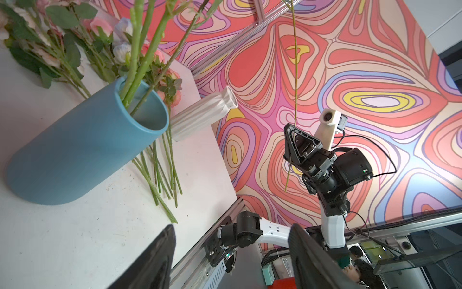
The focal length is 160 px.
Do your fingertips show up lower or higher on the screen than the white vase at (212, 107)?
lower
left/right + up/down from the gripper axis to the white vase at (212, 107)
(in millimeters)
left 56, down 43
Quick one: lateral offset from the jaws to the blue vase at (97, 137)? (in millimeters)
left 142
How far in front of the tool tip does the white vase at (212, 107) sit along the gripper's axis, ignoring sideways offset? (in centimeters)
40.5
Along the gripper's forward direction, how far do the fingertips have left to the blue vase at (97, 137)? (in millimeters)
92
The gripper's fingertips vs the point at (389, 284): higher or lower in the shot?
higher
